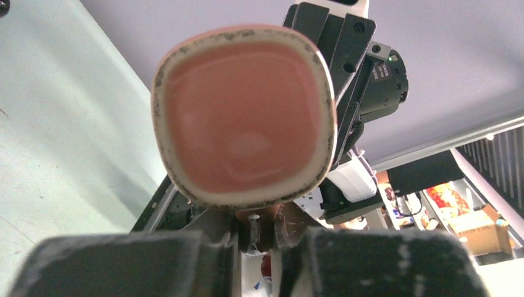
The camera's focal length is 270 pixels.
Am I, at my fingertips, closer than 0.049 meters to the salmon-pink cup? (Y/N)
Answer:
N
